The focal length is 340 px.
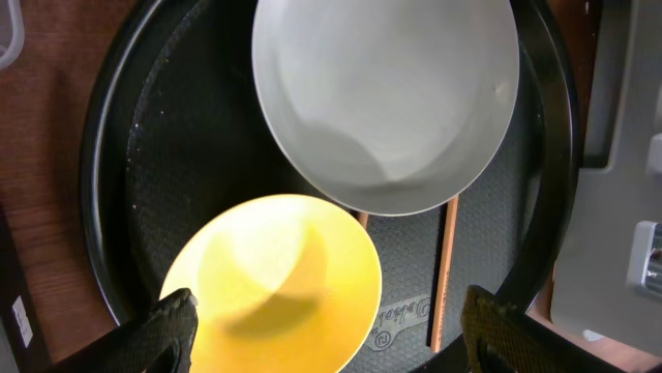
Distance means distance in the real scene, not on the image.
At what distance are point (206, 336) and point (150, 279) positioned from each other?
47mm

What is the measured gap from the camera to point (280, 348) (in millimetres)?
214

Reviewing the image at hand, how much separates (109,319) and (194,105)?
0.135 metres

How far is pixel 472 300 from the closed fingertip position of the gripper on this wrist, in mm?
39

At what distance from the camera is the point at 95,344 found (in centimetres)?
6.3

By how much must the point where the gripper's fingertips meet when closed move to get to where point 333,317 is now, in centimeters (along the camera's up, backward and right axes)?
(-5.0, -12.2, 0.2)

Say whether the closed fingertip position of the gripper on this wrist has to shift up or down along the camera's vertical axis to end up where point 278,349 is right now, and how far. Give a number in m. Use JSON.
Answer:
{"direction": "down", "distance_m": 0.069}

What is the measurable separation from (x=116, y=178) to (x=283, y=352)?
5.59 inches

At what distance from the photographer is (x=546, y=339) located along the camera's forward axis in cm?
6.4

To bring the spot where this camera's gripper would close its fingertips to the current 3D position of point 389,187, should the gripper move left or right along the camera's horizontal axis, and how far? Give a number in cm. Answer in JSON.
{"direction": "right", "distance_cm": 4.1}

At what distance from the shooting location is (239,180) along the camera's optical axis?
0.207m

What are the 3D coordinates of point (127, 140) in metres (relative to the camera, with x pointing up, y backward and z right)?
(0.025, -0.179, -0.109)

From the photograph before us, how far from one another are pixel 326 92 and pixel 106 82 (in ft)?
0.388

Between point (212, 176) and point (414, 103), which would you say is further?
point (414, 103)

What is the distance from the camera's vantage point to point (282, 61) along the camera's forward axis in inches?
7.73

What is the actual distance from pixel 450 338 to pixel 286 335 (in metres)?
0.159

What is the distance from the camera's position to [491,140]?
0.788ft

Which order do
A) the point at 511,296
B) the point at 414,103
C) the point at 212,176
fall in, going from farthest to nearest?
the point at 511,296, the point at 414,103, the point at 212,176

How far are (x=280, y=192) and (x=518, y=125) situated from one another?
8.28 inches

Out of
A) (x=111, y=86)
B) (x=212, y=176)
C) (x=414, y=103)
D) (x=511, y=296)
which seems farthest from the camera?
(x=511, y=296)

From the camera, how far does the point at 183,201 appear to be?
197mm

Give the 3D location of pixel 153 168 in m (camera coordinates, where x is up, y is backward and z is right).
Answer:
(0.011, -0.187, -0.100)

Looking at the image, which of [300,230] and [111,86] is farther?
[300,230]

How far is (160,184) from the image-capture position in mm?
191

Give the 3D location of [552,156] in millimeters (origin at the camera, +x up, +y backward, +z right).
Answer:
(28, -299, 199)

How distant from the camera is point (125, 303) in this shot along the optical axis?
182mm

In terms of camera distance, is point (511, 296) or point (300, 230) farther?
point (511, 296)
